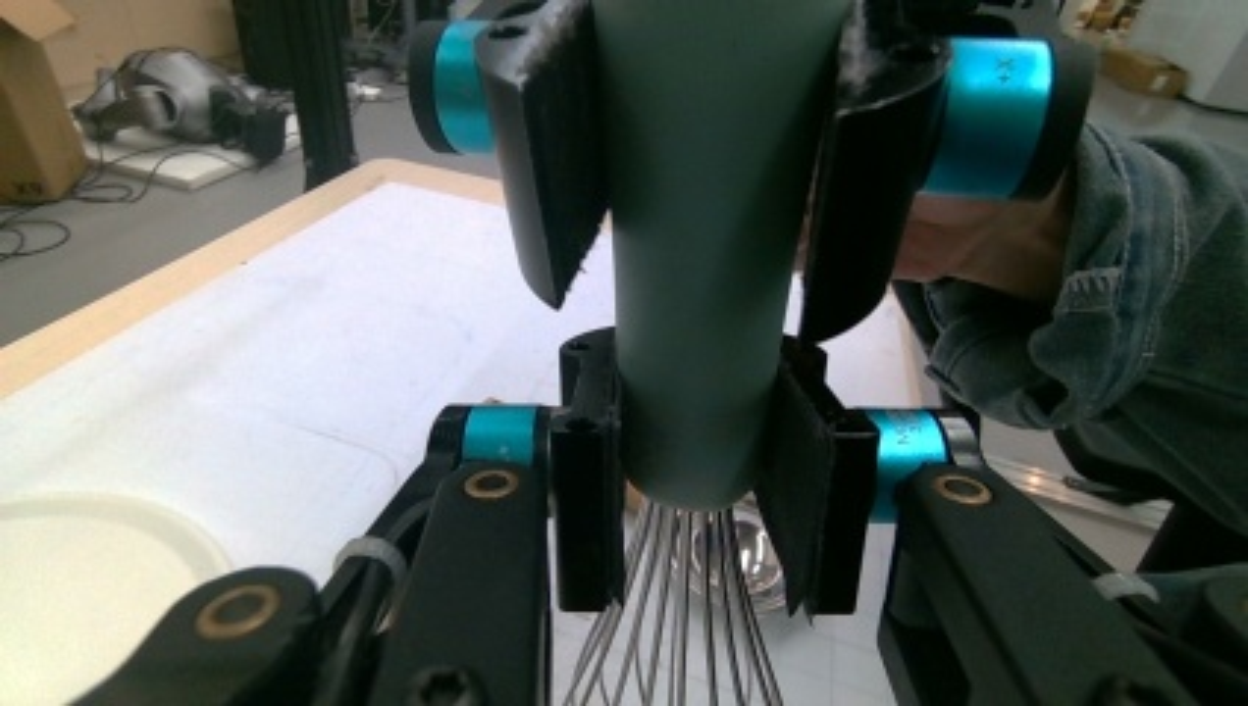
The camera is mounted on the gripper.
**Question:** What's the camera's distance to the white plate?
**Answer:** about 259 mm

